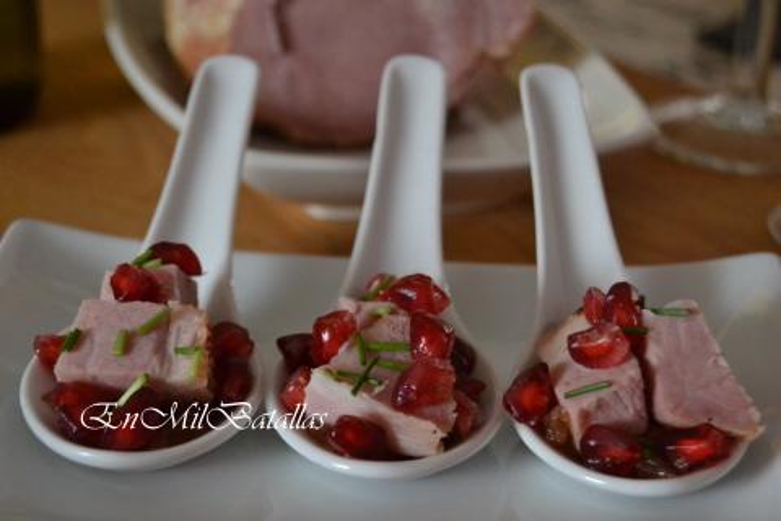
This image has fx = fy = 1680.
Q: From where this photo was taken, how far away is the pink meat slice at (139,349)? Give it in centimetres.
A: about 31.1 centimetres
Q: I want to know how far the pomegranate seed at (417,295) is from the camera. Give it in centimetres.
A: about 33.1 centimetres
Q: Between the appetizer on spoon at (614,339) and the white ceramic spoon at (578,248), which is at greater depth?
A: the white ceramic spoon
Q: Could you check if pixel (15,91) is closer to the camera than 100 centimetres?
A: yep
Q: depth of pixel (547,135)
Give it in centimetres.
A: about 37.0 centimetres
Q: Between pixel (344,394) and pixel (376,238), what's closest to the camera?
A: pixel (344,394)
